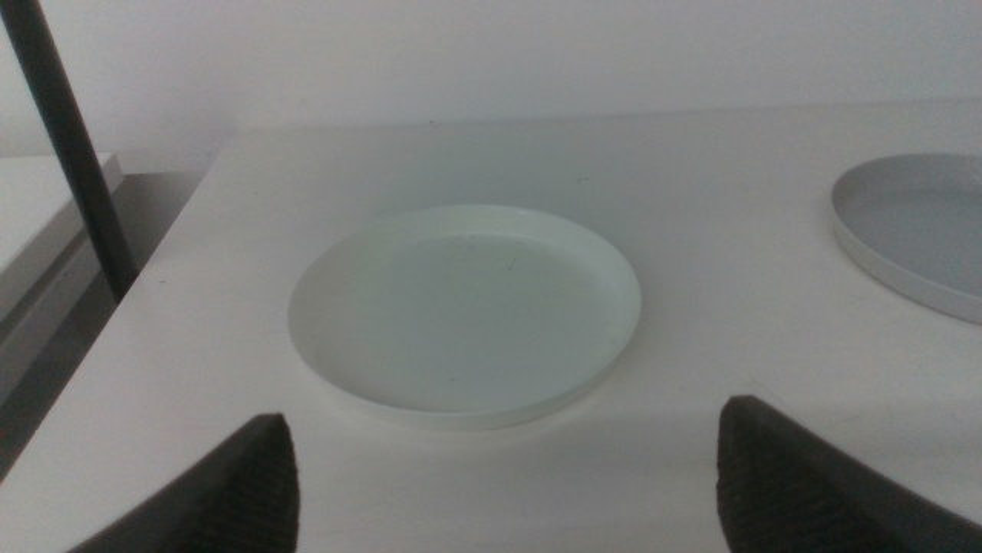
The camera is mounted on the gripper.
- How much should the hand move in the plane at right angles to the fingers to point right at the dark upright pole, in centimetres?
= left 23.1, up 0.3
- What's the horizontal offset of the white bowl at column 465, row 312 from the tool tip in this view, in centimetres?
= left 1.8
- Still short of the dark upright pole after the jaws advance 50 cm straight ahead?
= No
- how far is the white bowl in front of gripper along the direction its pointing
Measure in centimetres. Number only.
= 25.5
